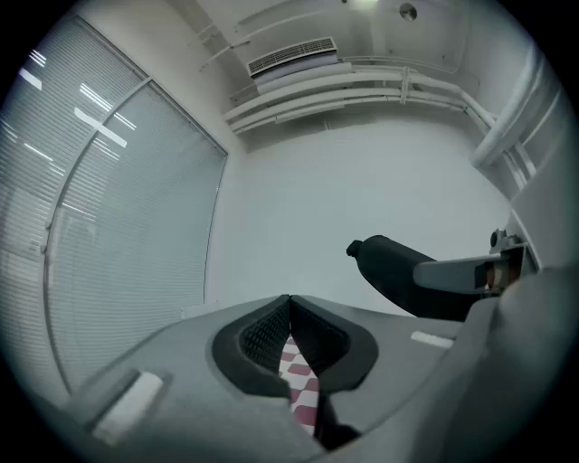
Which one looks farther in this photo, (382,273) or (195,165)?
(195,165)

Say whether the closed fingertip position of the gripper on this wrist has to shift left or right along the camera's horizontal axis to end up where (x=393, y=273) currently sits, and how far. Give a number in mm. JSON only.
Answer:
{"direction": "right", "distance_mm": 113}

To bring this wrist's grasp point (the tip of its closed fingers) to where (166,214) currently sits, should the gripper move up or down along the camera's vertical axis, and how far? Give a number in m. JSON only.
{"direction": "up", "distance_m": 0.163}

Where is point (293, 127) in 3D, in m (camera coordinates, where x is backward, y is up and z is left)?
(-1.483, 1.305, -0.057)

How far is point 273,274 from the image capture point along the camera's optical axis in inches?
42.76

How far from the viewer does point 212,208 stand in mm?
1124

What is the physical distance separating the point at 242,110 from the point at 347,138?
1149mm

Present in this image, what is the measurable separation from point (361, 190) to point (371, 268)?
1.08m

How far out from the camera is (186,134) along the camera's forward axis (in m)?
0.82

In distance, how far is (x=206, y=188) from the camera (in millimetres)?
1066

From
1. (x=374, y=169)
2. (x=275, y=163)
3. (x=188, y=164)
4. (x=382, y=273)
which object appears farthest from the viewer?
(x=275, y=163)

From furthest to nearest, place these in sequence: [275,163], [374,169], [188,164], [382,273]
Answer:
1. [275,163]
2. [374,169]
3. [188,164]
4. [382,273]

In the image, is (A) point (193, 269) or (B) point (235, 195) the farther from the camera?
(B) point (235, 195)

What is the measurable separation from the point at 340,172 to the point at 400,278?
1214 millimetres

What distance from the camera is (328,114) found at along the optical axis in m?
1.38

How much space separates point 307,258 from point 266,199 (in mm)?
686

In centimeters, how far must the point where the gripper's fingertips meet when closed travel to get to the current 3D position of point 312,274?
94.1

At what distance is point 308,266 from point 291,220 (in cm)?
40.9

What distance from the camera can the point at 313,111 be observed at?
1.19 metres

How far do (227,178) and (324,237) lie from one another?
3.648ft

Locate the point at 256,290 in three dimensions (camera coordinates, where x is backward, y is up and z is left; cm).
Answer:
(-109.4, -51.0, 27.8)

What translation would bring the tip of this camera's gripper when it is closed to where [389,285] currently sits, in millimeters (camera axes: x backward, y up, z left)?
(-25, -11, -112)

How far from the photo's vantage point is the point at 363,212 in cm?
98.9

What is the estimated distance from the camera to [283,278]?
1.05 m

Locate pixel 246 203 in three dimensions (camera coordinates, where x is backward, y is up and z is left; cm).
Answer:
(-137.1, 29.4, 44.3)

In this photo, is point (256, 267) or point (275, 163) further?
point (275, 163)

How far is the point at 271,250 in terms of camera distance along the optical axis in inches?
45.09
